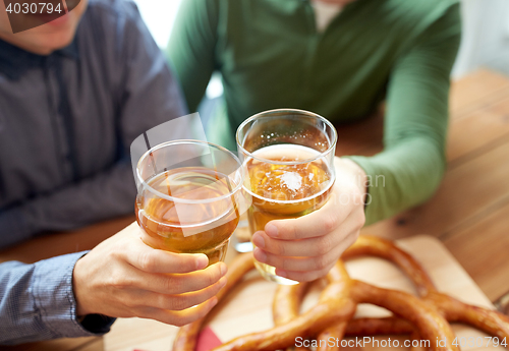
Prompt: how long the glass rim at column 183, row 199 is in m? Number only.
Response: 0.085

